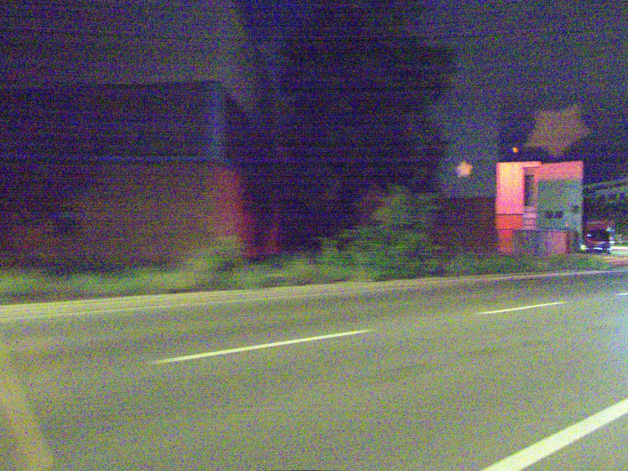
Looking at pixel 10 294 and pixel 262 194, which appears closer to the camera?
pixel 10 294

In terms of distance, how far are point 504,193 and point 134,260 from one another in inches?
1572

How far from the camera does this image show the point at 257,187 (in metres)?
22.5

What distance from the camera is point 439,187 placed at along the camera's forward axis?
2347cm

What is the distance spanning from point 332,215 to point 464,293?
15.5 meters

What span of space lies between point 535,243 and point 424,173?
15.6 m

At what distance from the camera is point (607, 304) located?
28.7 feet

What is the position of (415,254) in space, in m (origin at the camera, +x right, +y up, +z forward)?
(3.29, -0.59, 12.59)

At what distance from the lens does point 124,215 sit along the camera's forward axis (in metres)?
15.0

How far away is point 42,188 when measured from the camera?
15.3m

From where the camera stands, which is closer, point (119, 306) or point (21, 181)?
point (119, 306)

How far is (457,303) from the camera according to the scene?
836 centimetres

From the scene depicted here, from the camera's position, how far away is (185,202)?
1486 cm

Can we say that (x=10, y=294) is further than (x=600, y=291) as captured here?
No

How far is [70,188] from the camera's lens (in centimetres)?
1519

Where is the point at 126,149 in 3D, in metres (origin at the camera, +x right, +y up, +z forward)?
(-7.45, 3.26, 15.17)

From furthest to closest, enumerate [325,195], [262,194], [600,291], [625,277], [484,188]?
[484,188] → [262,194] → [325,195] → [625,277] → [600,291]

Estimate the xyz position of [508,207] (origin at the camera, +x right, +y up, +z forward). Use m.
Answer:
(21.27, 2.97, 42.91)

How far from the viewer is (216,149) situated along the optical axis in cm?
1470

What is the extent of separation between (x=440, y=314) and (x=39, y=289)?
24.8 feet

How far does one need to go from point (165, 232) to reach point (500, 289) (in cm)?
1171

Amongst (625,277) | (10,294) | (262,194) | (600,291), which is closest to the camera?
(10,294)

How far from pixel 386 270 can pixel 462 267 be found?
3606mm
